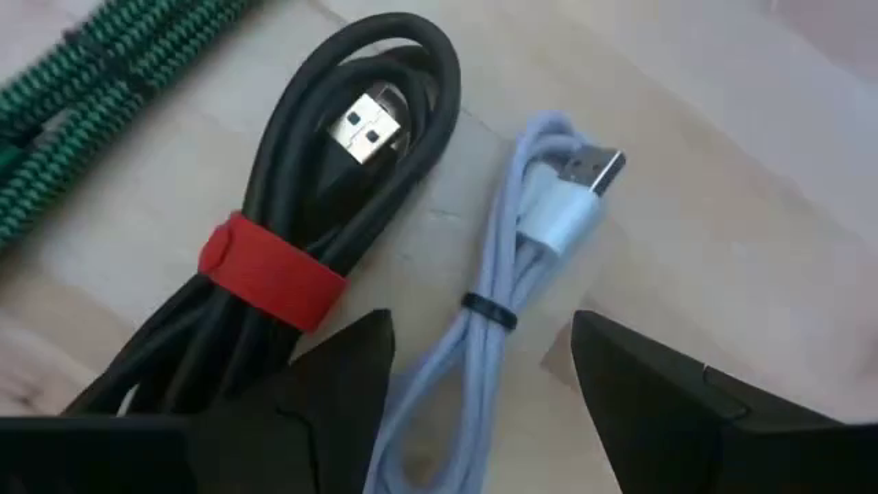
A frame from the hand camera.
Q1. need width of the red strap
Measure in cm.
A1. 1.4 centimetres.

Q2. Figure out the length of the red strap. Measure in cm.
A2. 2.8 centimetres.

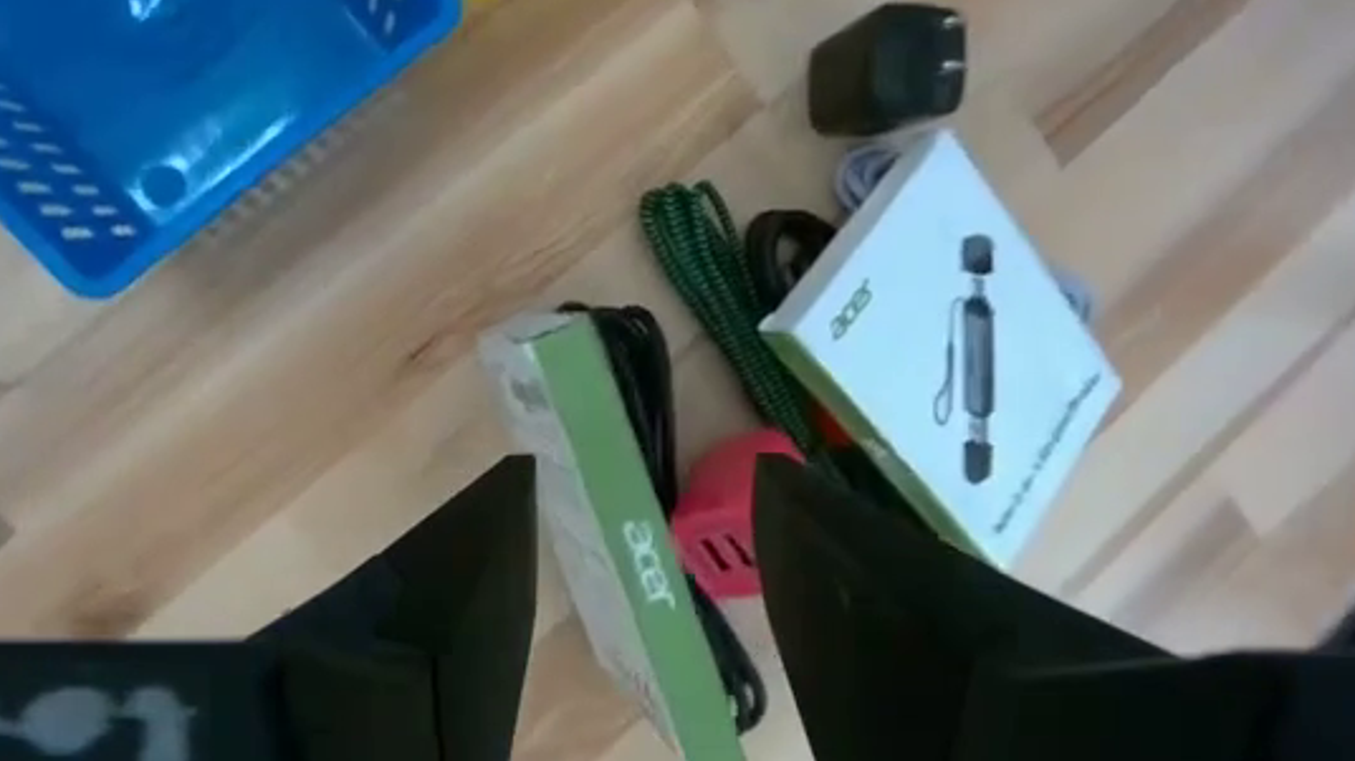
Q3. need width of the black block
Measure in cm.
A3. 4.9 centimetres.

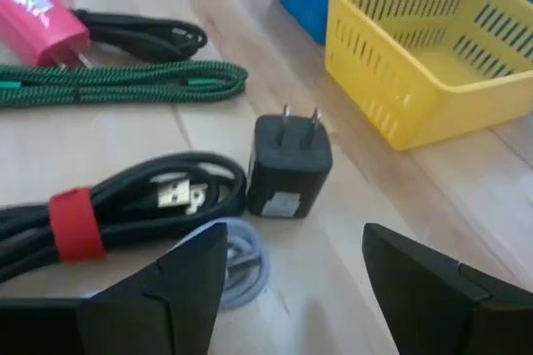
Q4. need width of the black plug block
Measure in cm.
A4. 3.4 centimetres.

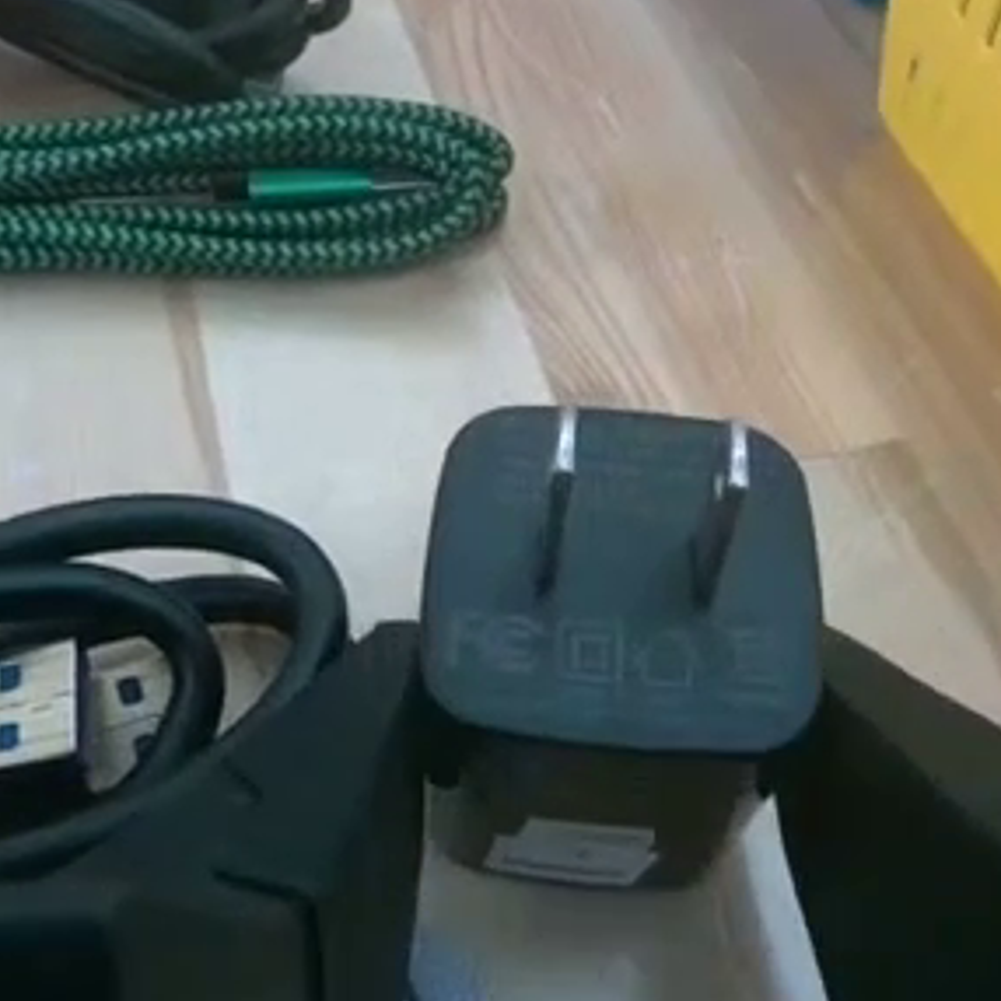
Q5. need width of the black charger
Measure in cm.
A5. 3.2 centimetres.

